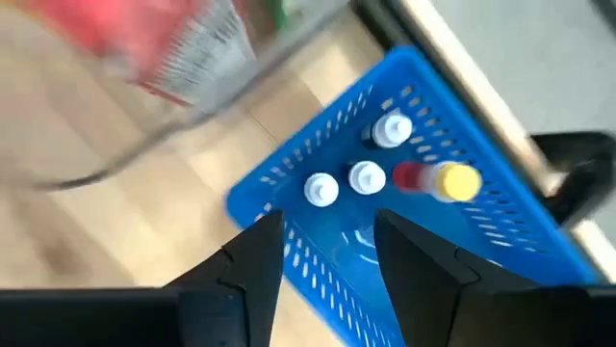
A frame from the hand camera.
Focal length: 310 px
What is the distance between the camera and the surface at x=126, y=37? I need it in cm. 7.2 centimeters
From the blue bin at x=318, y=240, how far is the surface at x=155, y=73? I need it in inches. 5.6 inches
